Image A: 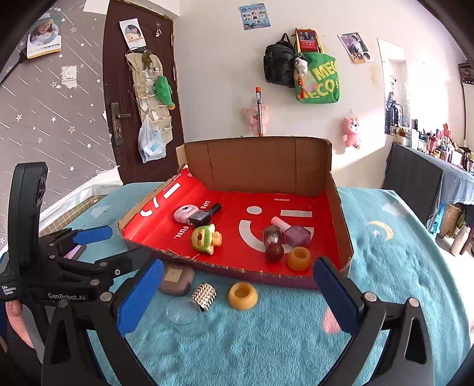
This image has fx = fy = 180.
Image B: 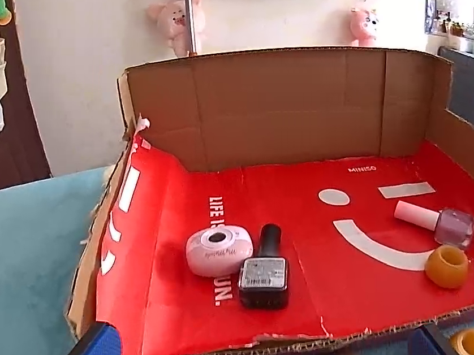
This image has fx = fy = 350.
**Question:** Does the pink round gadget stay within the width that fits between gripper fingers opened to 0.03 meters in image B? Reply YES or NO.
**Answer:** NO.

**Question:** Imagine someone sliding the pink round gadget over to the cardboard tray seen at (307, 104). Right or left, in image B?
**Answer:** right

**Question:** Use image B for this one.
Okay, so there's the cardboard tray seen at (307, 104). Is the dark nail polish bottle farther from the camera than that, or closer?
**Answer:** closer

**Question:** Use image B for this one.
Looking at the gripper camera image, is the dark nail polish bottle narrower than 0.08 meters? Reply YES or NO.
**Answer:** YES.

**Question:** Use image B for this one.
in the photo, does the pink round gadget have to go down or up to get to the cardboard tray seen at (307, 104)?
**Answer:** up

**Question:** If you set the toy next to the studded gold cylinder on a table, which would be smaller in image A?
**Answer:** studded gold cylinder

